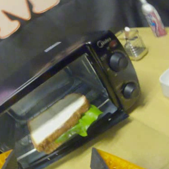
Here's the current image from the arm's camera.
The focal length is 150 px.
Where along the depth axis is the door at [123, 146], counting from the camera? No need to be exact. Answer in a sentence. -> The distance from the camera to the door at [123, 146] is 251 millimeters.
Point [143, 73] or point [155, 125], farther from camera? Answer in a sentence. -> For point [143, 73] versus point [155, 125], the deeper object is point [143, 73].
In this picture, how far from the camera is point [105, 95]? No need to be exact. Answer in a sentence. -> The camera's distance to point [105, 95] comes out to 275 millimeters.
Is point [97, 154] at less than 280 millimeters from the camera? Write 1 for yes and 0 for no. -> 1
What's the camera's distance to point [61, 58]? No need to be exact. Answer in a sentence. -> The estimated depth of point [61, 58] from the camera is 212 millimeters.
How far is point [156, 167] from me, looking through this camera? No need to be exact. Answer in a sentence. -> The range from the camera to point [156, 167] is 182 millimeters.
